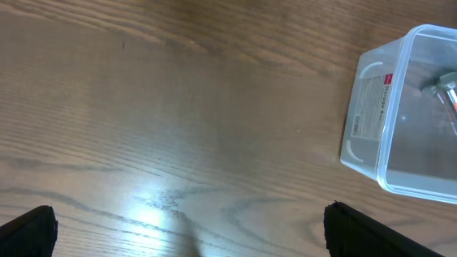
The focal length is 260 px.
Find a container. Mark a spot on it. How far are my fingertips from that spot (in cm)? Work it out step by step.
Where the fingertips would meet: at (196, 216), depth ~ 9.5 cm
Container: at (400, 135), depth ~ 38.6 cm
Ahead = object depth - fingertip depth = 38.6 - 9.5 = 29.1 cm
Right of the fingertips ~ 29.8 cm
Down from the fingertips ~ -1.5 cm
Total distance = sqrt(ahead**2 + right**2 + down**2) = sqrt(29.1**2 + 29.8**2 + (-1.5)**2) = 41.7 cm
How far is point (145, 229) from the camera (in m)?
0.373
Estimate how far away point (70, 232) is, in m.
0.368
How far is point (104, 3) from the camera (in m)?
0.353
